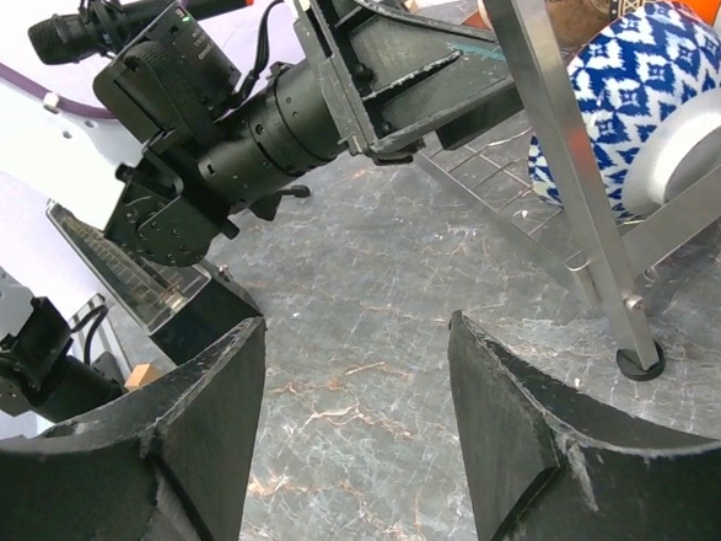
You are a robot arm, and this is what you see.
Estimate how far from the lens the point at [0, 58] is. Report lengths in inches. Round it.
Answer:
26 inches.
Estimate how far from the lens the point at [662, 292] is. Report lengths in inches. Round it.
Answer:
12 inches.
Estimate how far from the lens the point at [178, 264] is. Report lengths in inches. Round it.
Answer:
14 inches.
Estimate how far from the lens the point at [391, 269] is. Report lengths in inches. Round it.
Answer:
18 inches.
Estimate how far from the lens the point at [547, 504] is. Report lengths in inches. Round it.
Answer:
3 inches.
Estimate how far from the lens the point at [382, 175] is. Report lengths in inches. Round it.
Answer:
23 inches.
